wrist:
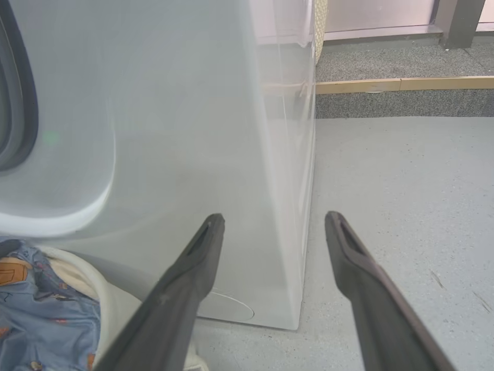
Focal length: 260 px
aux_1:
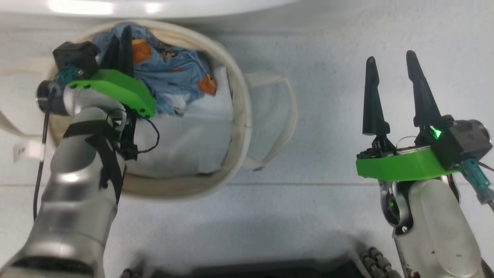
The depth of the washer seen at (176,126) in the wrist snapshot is 0.137 m.
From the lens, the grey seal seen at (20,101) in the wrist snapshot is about 0.178 m away.
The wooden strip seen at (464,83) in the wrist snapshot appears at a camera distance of 0.616 m.
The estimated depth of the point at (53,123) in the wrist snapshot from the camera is 0.187 m.
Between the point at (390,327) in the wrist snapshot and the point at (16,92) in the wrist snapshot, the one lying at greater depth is the point at (16,92) in the wrist snapshot.
